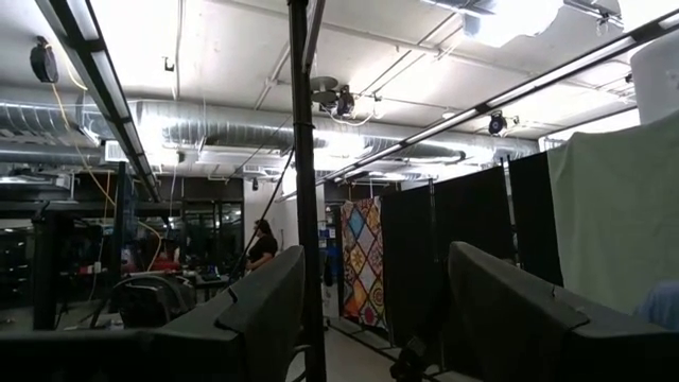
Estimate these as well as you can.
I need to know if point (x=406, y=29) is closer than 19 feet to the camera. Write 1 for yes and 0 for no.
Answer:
1
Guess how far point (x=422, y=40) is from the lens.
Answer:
10.6 feet
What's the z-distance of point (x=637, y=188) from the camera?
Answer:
5.2 feet
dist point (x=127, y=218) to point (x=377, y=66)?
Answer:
10.1 feet
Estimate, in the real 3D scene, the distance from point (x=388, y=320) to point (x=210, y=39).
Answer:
10.5 feet
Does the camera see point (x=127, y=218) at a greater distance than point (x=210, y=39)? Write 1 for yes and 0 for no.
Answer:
0
